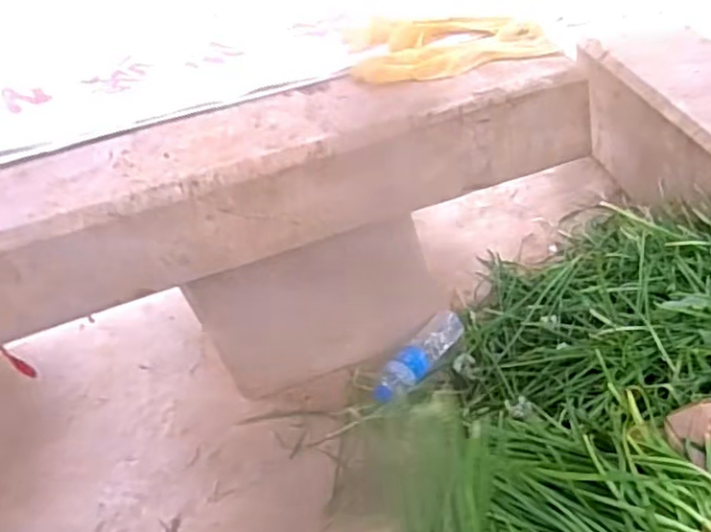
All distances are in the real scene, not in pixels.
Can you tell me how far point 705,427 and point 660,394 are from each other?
0.803 ft

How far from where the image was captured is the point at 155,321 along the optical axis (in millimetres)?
1733

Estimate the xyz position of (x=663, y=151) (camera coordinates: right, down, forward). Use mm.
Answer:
(674, -257, 1428)

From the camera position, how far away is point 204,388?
4.885 ft

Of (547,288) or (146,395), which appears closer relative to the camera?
(547,288)

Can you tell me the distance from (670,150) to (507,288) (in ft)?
1.502

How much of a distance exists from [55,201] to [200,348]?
2.417 ft

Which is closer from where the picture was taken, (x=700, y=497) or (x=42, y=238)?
(x=700, y=497)

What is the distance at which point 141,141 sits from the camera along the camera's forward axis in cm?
99.1

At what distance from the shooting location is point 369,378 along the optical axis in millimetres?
1333

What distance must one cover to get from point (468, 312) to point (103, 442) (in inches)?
29.95

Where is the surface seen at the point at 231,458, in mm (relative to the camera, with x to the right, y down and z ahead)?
(-216, 354, 1287)

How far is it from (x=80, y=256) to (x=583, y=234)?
104.3 cm

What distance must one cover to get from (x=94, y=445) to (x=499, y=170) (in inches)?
38.78

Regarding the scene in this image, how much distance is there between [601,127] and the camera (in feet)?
5.725

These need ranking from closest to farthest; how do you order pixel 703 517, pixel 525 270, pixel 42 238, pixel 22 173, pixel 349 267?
1. pixel 703 517
2. pixel 42 238
3. pixel 22 173
4. pixel 349 267
5. pixel 525 270

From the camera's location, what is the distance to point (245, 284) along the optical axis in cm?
124.1

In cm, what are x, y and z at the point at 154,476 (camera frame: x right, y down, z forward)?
(-35.3, 38.9, 131.4)

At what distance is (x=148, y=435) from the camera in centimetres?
140.5

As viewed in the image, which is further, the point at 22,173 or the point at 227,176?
the point at 22,173

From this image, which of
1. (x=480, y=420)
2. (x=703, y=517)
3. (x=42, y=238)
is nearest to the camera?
(x=703, y=517)

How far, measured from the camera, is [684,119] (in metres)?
1.273

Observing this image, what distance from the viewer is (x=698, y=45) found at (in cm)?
155.0
